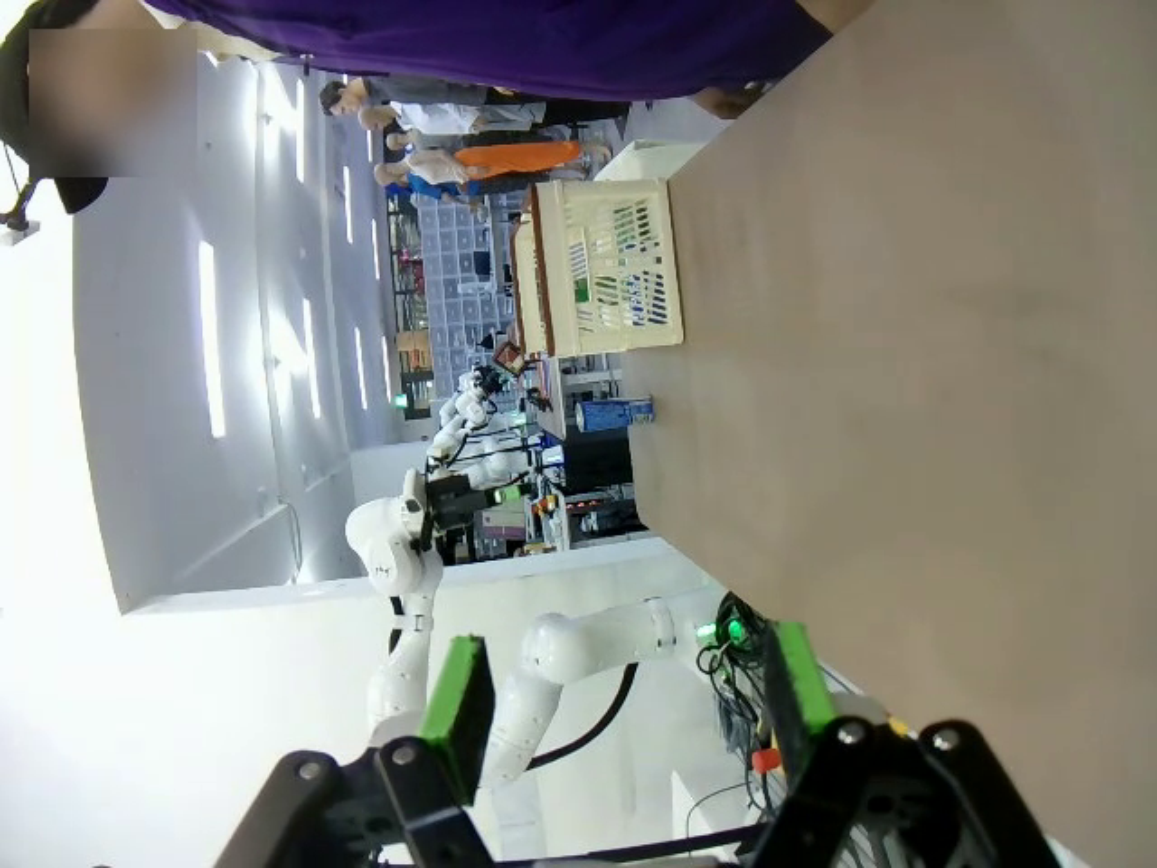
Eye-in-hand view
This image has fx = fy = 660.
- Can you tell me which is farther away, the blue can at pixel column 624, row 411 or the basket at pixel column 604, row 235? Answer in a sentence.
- Measured from the camera, the farther of the blue can at pixel column 624, row 411 and the basket at pixel column 604, row 235 is the blue can.
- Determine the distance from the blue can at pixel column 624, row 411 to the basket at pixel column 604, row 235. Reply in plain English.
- Straight-line distance, the blue can at pixel column 624, row 411 to the basket at pixel column 604, row 235: 309mm.
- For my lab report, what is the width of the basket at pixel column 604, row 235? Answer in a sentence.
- For the basket at pixel column 604, row 235, the width is 184mm.
